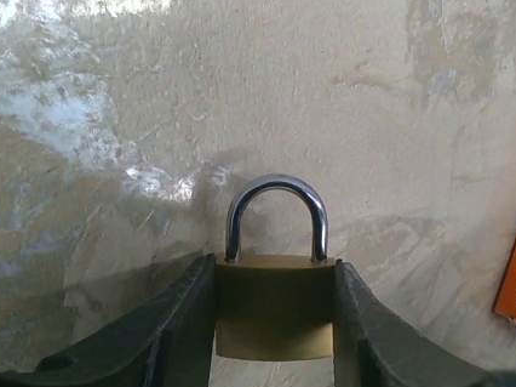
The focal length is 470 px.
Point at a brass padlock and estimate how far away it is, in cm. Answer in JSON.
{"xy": [274, 297], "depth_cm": 13.7}
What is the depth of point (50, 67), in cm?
11.3
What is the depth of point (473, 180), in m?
0.249
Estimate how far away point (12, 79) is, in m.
0.108
